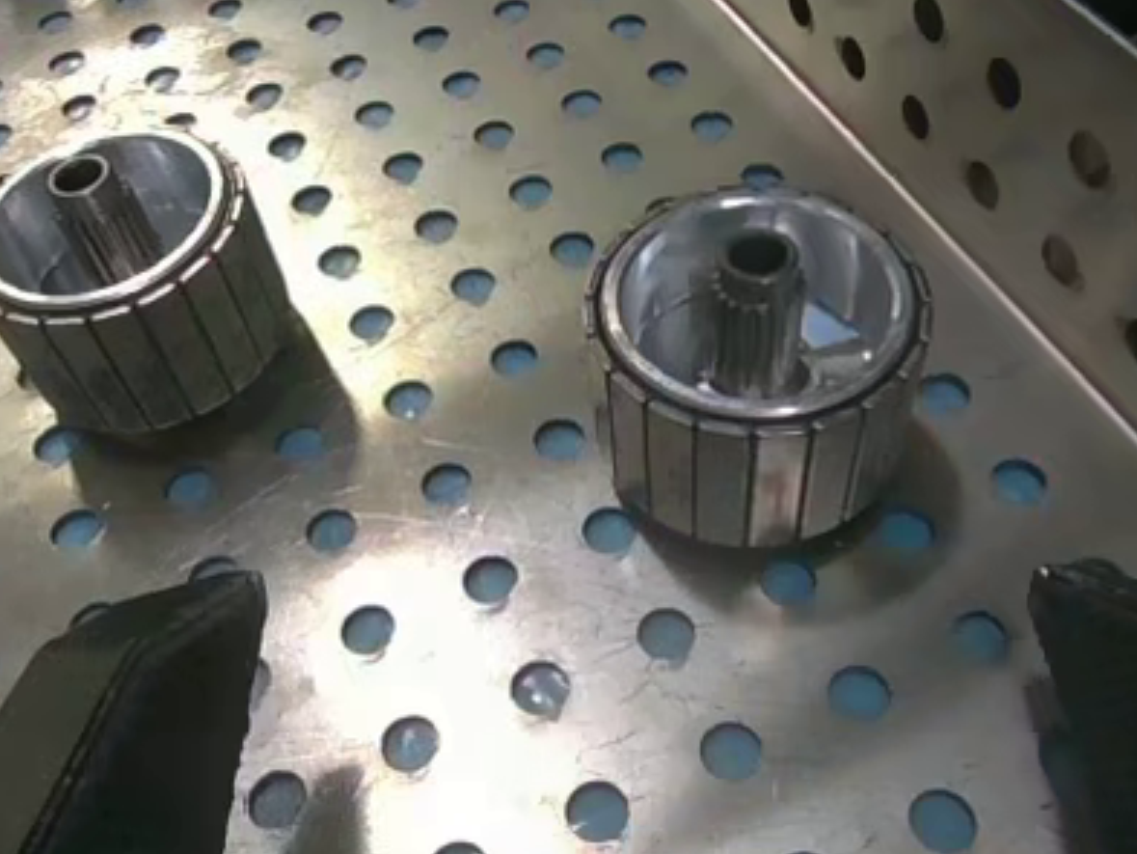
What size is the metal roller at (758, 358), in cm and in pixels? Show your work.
Real size ≈ 3.9 cm
Edge pixels: (758, 192), (758, 545)
Size in pixels = 545 - 192 = 353 px
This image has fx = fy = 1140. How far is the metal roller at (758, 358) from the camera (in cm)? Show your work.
Distance = focal length · real size / size in pixels = 1140 · 3.9 / 353 = 12.6 cm
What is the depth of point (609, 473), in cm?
13.8
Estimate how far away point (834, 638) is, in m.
0.12
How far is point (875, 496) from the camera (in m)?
0.13
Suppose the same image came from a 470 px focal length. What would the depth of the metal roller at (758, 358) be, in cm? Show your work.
Distance = focal length · real size / size in pixels = 470 · 3.9 / 353 = 5.2 cm
